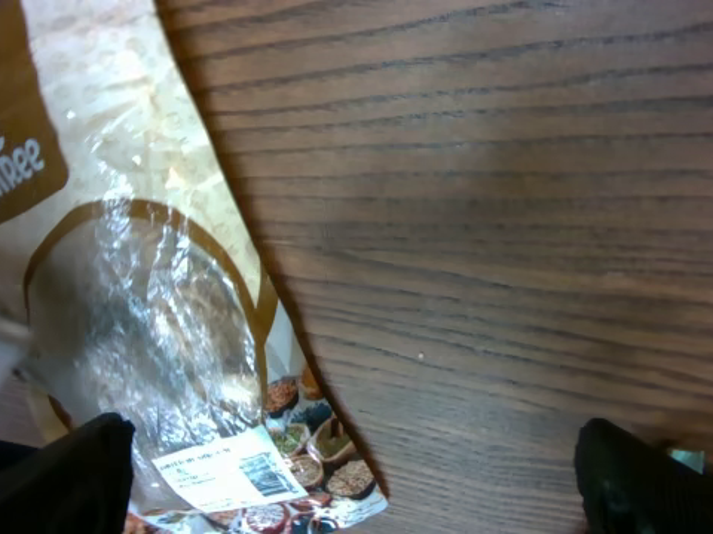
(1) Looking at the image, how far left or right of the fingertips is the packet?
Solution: My estimate is 4.1 inches to the left.
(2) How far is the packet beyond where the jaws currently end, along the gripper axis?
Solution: Roughly 3.5 inches ahead of the tips.
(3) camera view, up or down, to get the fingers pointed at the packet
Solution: Go up.
